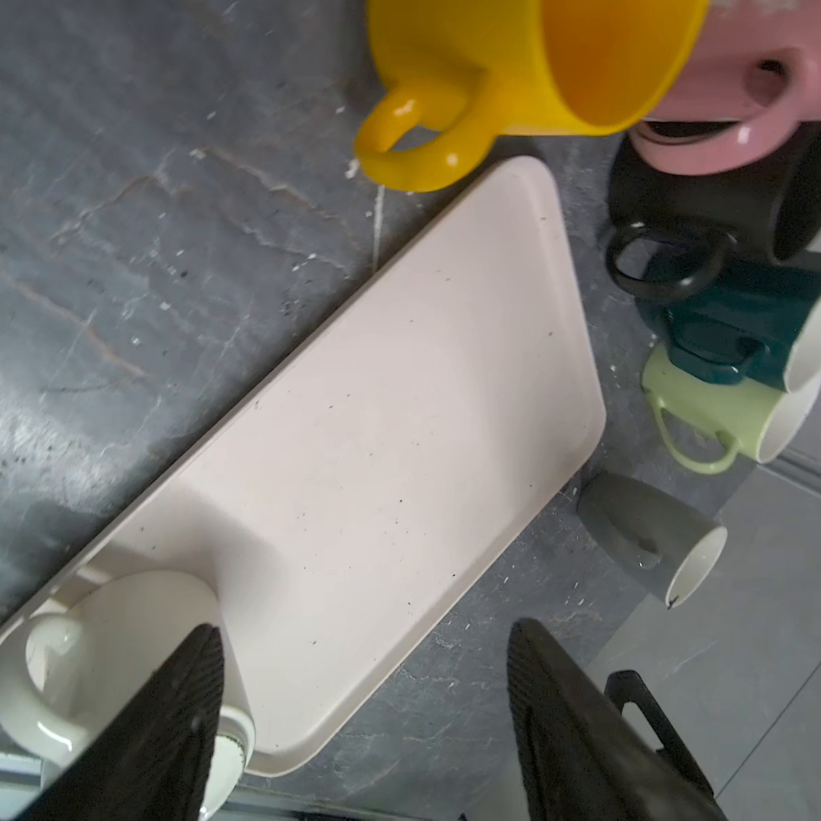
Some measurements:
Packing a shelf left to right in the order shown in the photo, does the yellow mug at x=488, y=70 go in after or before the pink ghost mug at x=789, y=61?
before
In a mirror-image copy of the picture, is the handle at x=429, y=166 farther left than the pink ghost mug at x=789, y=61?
no
